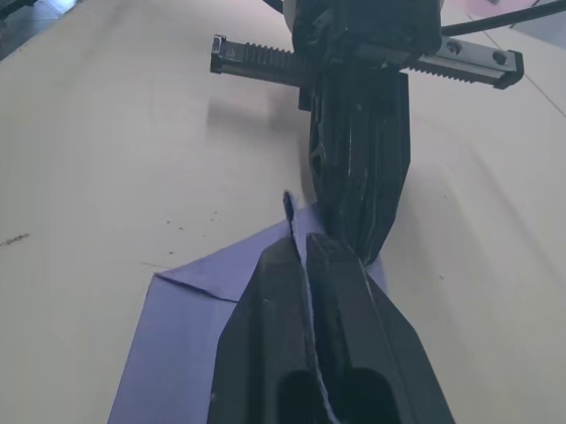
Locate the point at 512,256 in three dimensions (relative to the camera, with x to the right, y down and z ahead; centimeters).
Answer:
(10.2, 2.0, 17.8)

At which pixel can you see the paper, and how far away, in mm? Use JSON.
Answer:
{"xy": [180, 319], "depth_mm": 108}

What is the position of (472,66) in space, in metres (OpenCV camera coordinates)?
(0.073, -0.056, 0.151)

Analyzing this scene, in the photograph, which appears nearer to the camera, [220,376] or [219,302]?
[220,376]

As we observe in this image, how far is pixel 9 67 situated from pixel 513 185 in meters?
0.249

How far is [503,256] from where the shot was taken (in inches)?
6.94

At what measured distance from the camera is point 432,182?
19.5 cm

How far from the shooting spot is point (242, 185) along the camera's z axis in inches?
5.77

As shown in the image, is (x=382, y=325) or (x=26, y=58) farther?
(x=26, y=58)

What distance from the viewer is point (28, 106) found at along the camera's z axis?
13.6 centimetres

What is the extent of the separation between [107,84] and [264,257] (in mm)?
118

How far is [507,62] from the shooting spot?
0.502ft

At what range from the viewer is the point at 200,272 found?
119 millimetres

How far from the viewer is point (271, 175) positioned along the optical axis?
0.510 feet

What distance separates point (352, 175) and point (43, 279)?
3.77 inches

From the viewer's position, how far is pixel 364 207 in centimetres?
13.3

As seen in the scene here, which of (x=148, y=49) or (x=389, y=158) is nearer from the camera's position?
(x=389, y=158)
